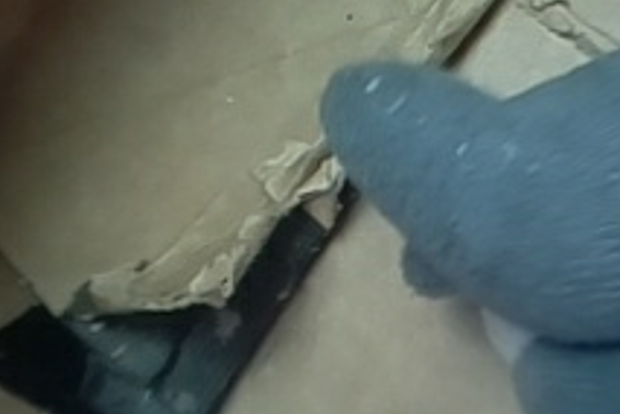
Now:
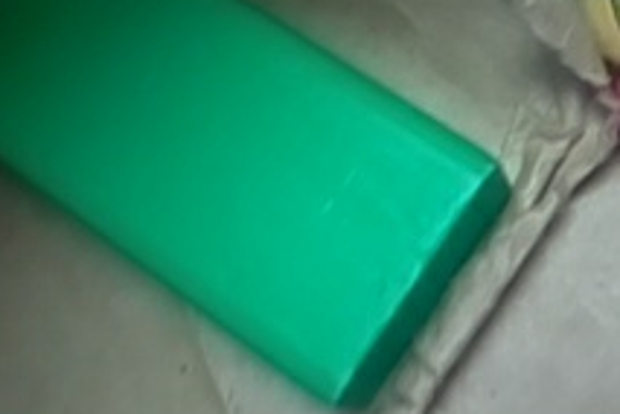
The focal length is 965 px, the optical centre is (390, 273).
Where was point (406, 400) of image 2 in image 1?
out of view
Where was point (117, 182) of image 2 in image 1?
out of view
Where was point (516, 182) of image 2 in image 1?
out of view
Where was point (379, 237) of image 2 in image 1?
out of view
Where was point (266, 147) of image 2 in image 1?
out of view
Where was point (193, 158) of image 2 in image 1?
out of view
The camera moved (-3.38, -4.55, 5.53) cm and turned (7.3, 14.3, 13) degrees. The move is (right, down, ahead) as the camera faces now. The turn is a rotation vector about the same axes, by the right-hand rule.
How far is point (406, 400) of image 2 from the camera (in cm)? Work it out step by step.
Same point in image 1: out of view, so can't triangulate
Estimated depth ≈ 10.3 cm
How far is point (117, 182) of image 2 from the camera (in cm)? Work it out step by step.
Same point in image 1: out of view, so can't triangulate
Estimated depth ≈ 10.2 cm
